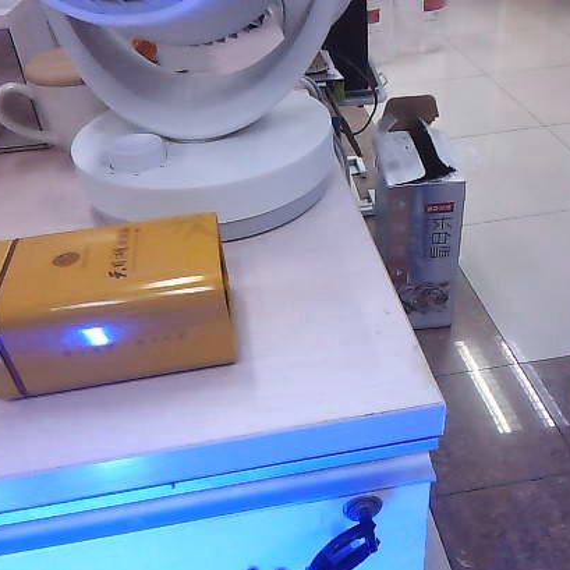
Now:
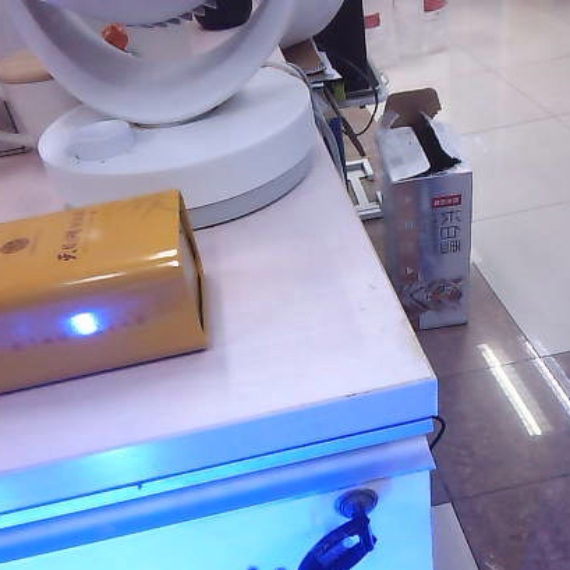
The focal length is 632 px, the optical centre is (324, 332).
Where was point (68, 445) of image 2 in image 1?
[112, 446]
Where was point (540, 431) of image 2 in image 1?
[514, 435]
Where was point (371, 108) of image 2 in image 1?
[369, 108]
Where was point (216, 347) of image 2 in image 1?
[244, 361]
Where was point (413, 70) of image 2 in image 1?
[409, 69]
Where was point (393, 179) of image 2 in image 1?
[389, 183]
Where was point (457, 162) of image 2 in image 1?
[452, 171]
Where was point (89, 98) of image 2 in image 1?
[123, 110]
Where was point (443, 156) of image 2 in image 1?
[438, 164]
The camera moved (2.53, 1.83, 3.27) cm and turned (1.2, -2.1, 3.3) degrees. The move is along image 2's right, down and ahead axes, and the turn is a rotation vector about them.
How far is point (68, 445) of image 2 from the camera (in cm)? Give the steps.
In image 1: (112, 446)
Lens distortion: small
Corrected for the turn = (112, 446) rotated by (-1.2, 2.1, -3.3) degrees = (144, 470)
Parallax in x = 144 − 68 = 76 px
Pixels from centre = 144 − 324 = -180 px
Depth = (focal length × move right − pixels from centre × move ahead) / parallax = (632 × 2.53 − (-180) × 3.27) / 76 = (1598.96 − (-588.6)) / 76 = 2187.56 / 76 = 28.8 cm
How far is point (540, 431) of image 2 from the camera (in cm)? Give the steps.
In image 1: (514, 435)
Lens distortion: small
Corrected for the turn = (514, 435) rotated by (-1.2, 2.1, -3.3) degrees = (546, 438)
Parallax in y = 438 − 431 = 7 px, too small to triangulate
Depth by eye ≈ 122.8 cm
